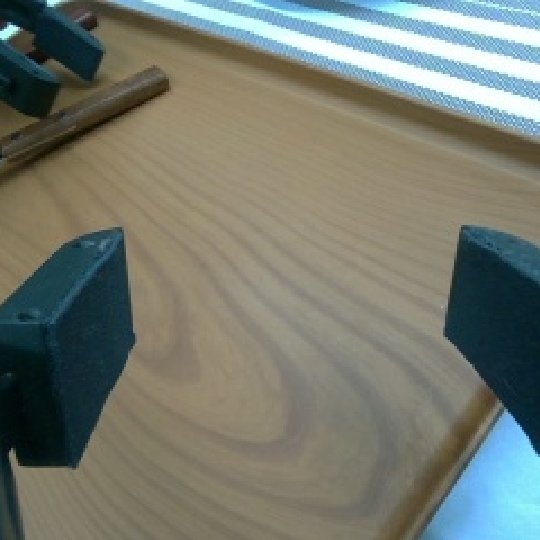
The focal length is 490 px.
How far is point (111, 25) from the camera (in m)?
0.334
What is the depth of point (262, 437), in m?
0.159
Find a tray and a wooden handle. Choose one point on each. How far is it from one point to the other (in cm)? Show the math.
Tray: pixel (291, 185), depth ≈ 21.5 cm
Wooden handle: pixel (145, 84), depth ≈ 27.1 cm
Difference across the image ≈ 10.2 cm
Depth difference = 27.1 − 21.5 = 5.6 cm
Total distance = √(difference across the image² + depth difference²) = √(10.2² + 5.6²) = 11.6 cm
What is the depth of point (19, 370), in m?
0.072
